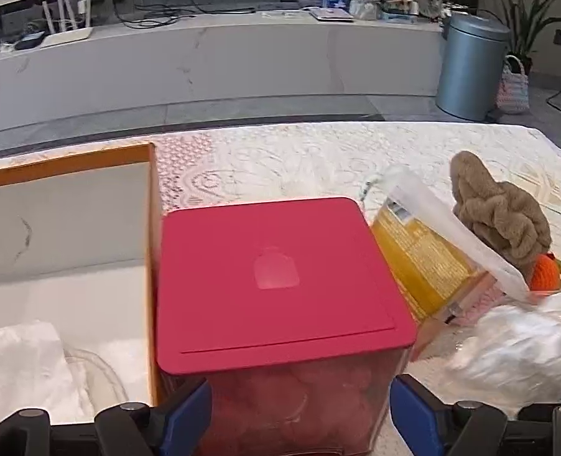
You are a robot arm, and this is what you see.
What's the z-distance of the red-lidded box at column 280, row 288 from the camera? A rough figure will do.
225 mm.
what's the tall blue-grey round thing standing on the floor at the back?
it looks like a trash bin with a lid.
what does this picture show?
a clear container with a red lid sits on a cloth-covered table between a robot's gripper fingers, with an open box and some other items around it.
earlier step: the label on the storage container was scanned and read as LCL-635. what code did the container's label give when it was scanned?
LCL-635
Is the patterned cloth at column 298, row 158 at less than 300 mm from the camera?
No.
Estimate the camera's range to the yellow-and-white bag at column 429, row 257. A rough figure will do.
316 mm.
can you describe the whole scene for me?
a table with a lacy patterned cover holds a red-lidded clear container, an open white box with brown edges, a yellow and white package and a bunched-up brown fabric item. dark gripper fingers with blue pads reach in from the bottom. behind the table there's a low pale ledge with cables and small items on it, plus a bin and a plant off to the right.
